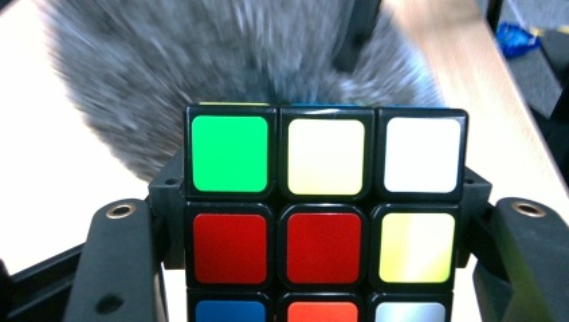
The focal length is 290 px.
1. I'm wondering how far the surface at (267, 116) is from the puzzle cube at pixel (325, 215).
25 mm
2. What's the distance from my viewpoint to the puzzle cube at pixel (325, 215)?
65 mm
3. So how far is the surface at (175, 246) from the surface at (220, 75)?
53 mm
4. depth check: the surface at (536, 156) beyond the surface at (267, 116)?
yes
